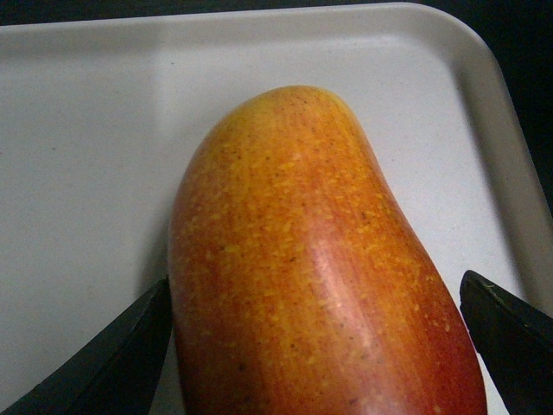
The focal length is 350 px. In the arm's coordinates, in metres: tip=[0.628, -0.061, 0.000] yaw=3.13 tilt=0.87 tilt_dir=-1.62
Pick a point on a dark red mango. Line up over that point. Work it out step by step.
Dark red mango: pixel (311, 277)
Where the gripper would land: (316, 293)
Gap right in the picture ≈ -0.005 m
Gap up in the picture ≈ -0.001 m
Picture right, in the arm's axes = (cos(yaw), sin(yaw)) = (cos(3.13), sin(3.13)) = (-1.000, 0.012)
Picture up, in the arm's axes = (-sin(yaw), cos(yaw)) = (-0.012, -1.000)
Move = gap right · picture right + gap up · picture up = -0.005 · (-1.000, 0.012) + (-0.001) · (-0.012, -1.000) = (0.005, 0.001) m
New position = tip + move = (0.628, -0.061) + (0.005, 0.001) = (0.633, -0.060) m
Distance to move = √(0.005² + 0.001²) = 0.005 m
Already lined up (within 0.02 m)? 0.005 < 0.02, so yes
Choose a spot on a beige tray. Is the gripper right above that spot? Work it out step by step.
Beige tray: pixel (87, 130)
Where the gripper would land: (316, 293)
Gap right in the picture ≈ -0.078 m
Gap up in the picture ≈ 0.059 m
Picture right, in the arm's axes = (cos(yaw), sin(yaw)) = (cos(3.13), sin(3.13)) = (-1.000, 0.012)
Picture up, in the arm's axes = (-sin(yaw), cos(yaw)) = (-0.012, -1.000)
Move = gap right · picture right + gap up · picture up = -0.078 · (-1.000, 0.012) + 0.059 · (-0.012, -1.000) = (0.077, -0.060) m
New position = tip + move = (0.628, -0.061) + (0.077, -0.060) = (0.705, -0.121) m
Distance to move = √(0.077² + (-0.060)²) = 0.098 m
Lined up (within 0.02 m)? 0.098 ≥ 0.02, so no
